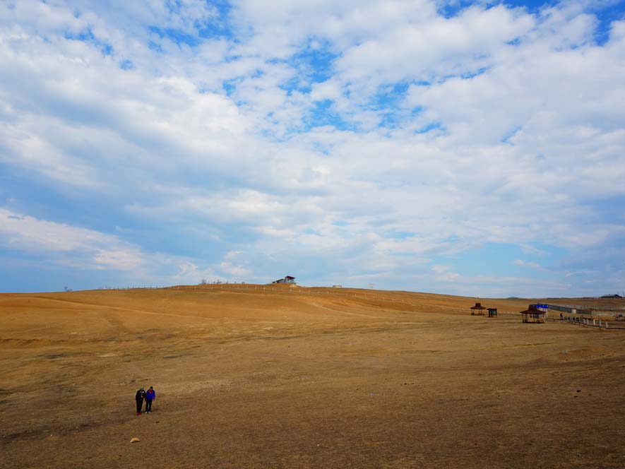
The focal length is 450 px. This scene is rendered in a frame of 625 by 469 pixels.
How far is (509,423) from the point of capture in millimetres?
12576

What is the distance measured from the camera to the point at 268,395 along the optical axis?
19.9 m

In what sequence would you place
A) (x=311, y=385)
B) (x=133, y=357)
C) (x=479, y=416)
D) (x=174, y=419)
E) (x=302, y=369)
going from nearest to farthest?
(x=479, y=416), (x=174, y=419), (x=311, y=385), (x=302, y=369), (x=133, y=357)

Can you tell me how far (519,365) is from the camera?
2196cm

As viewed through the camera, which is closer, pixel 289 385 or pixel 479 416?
pixel 479 416

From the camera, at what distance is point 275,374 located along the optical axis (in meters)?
25.0

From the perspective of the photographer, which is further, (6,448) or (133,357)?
(133,357)

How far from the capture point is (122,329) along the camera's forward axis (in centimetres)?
4406

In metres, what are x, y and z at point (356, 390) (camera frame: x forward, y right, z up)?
(19.47, 1.92, -6.76)

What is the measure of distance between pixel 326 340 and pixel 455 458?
26708mm

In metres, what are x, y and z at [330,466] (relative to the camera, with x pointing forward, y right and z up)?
(10.57, 0.43, -5.46)

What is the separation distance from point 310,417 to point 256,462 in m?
4.38

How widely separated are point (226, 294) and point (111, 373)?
169 feet

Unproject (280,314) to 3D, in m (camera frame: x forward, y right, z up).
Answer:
(58.15, -4.12, -10.41)

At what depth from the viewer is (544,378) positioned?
17.9 m

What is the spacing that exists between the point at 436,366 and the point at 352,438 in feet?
42.5

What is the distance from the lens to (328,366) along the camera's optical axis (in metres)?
26.8

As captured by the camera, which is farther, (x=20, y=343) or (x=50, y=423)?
(x=20, y=343)

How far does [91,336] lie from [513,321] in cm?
4641

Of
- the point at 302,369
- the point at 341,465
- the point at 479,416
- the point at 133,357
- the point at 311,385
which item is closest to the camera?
the point at 341,465

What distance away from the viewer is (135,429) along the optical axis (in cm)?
1583

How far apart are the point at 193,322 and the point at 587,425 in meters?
41.9

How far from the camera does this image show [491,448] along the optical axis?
35.2ft
